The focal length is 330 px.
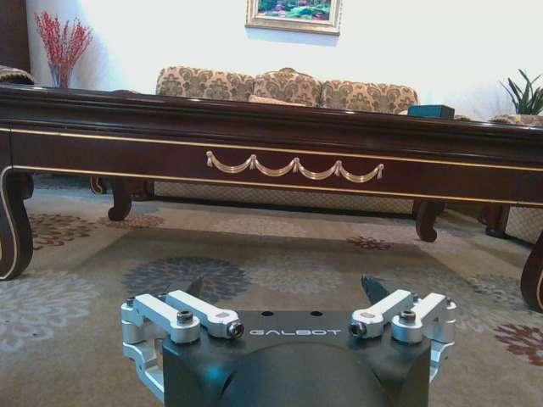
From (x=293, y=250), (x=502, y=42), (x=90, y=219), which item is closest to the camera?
(x=293, y=250)

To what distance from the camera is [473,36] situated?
2.79 metres

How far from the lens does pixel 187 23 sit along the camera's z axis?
275.8 centimetres

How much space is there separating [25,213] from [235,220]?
1.00m

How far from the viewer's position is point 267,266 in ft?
3.77

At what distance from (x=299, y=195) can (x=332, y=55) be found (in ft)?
4.86

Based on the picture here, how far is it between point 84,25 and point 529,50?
148.38 inches

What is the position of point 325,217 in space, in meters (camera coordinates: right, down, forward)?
(0.350, 0.073, 2.003)

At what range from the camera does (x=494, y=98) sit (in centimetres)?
288.3

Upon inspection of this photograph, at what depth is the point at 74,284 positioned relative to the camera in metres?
0.91

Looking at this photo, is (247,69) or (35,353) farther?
(247,69)

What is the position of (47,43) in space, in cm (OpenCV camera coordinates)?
(-172.0, -127.2, 258.5)

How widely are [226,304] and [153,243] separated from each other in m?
0.57

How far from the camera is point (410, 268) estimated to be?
1.23 m

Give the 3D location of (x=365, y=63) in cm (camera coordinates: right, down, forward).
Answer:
(83.9, -121.9, 282.7)

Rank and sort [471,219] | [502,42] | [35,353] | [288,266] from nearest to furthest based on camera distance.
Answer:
[35,353] → [288,266] → [471,219] → [502,42]

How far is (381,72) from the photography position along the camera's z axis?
284.1 cm

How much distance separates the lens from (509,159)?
2.797 feet

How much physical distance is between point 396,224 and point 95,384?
1.76 m

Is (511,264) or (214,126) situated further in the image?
(511,264)

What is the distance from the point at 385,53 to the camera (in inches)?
110.82

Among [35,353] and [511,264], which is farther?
[511,264]

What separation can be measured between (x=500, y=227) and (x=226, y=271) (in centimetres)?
158.8
